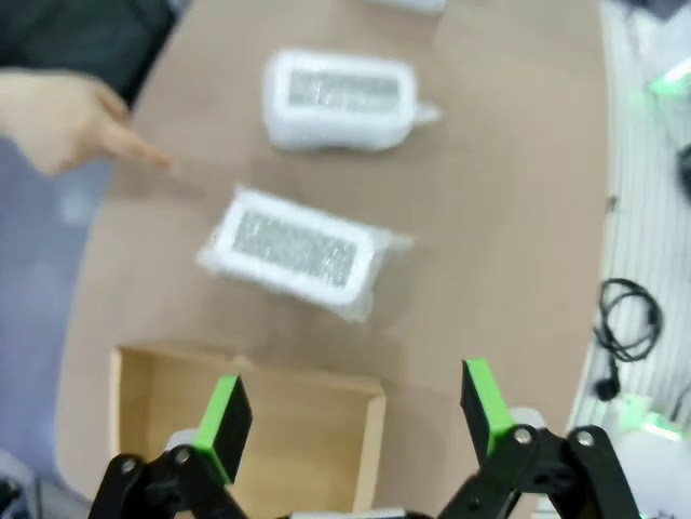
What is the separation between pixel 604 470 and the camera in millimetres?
71

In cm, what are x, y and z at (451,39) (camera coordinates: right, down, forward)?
(13.1, -28.6, 42.9)

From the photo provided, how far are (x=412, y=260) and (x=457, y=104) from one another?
192 millimetres

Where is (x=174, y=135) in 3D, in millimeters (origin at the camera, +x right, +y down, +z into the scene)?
(-204, -152, 412)

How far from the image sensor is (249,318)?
0.391 m

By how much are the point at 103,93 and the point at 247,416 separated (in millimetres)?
279

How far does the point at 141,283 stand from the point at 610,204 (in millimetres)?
676

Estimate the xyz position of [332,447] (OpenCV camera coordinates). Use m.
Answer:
(-0.017, 0.186, 0.375)

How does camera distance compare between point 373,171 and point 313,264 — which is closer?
point 313,264

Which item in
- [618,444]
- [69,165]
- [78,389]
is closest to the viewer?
[69,165]

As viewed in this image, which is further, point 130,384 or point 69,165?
point 130,384

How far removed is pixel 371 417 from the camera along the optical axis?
29.4cm

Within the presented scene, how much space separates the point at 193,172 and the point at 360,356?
0.269 m

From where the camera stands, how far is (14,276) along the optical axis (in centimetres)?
134.6

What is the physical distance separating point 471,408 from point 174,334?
0.351 m

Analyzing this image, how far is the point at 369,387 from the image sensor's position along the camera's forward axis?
1.030ft

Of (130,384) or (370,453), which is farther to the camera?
(130,384)

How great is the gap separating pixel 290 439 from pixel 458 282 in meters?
0.237

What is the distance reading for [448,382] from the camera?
0.384 m

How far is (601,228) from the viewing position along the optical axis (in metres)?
0.402

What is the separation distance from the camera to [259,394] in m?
0.381

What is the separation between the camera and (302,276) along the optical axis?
33.8 cm

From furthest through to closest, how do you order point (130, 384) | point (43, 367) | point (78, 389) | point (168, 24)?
point (43, 367), point (168, 24), point (78, 389), point (130, 384)
